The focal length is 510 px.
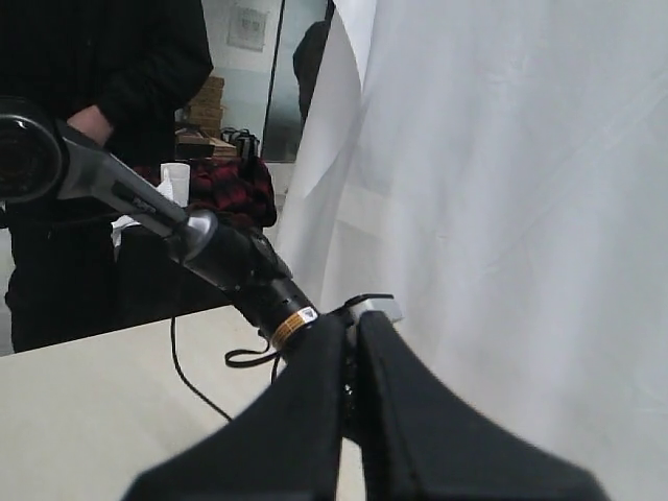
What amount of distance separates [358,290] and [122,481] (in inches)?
19.24

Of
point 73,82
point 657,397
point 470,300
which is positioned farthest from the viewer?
point 73,82

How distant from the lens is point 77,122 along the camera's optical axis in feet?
3.350

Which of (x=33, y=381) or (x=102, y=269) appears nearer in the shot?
(x=33, y=381)

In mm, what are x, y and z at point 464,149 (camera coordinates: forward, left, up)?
(776, -198, 121)

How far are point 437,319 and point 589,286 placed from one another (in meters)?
0.240

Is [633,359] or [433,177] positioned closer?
[633,359]

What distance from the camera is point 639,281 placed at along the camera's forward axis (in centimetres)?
63.8

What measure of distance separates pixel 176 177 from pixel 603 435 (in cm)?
89.0

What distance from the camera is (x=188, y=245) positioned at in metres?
0.470

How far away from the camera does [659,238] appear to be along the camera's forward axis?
24.43 inches

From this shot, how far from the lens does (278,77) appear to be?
555.8cm

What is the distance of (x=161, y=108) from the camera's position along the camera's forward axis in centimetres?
109.0

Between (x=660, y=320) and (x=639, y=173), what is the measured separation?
17.9 centimetres

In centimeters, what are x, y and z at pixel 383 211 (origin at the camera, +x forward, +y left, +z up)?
(88.6, -8.7, 3.3)

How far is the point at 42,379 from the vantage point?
0.733 meters

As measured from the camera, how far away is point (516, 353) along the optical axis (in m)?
0.752

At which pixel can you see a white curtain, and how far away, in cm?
(501,209), 74.4 cm
